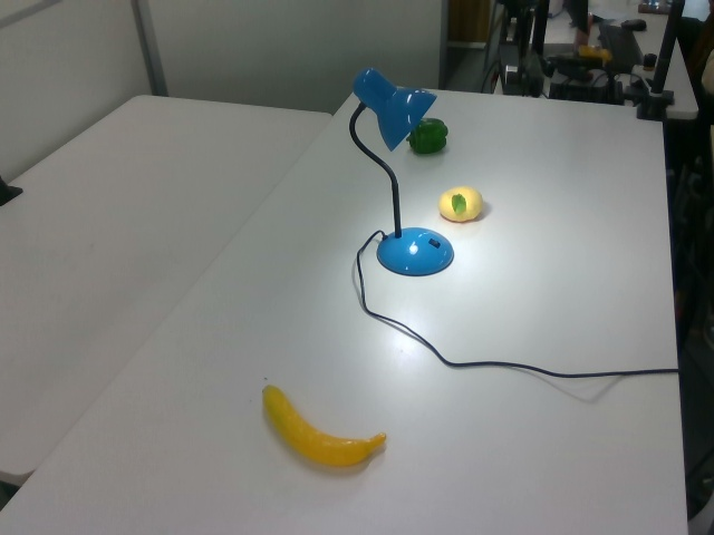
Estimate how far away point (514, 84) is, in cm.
104.2
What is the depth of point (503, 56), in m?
0.992
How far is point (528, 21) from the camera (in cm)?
97.7
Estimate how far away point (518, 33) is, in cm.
97.8
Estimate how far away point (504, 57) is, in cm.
99.7
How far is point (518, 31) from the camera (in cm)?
97.3
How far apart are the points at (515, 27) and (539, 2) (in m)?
0.044
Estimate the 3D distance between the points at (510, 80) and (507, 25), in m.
0.097
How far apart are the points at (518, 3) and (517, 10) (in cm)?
0.9
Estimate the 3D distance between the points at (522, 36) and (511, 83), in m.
0.074
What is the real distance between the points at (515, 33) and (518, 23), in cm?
2.2
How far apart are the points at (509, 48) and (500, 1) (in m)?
0.066
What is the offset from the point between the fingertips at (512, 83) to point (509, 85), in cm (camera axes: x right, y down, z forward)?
-0.7, 0.6, -0.8
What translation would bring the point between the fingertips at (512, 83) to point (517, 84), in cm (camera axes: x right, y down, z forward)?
0.4, 0.6, -1.4
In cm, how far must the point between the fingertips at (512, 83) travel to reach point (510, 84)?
1.9
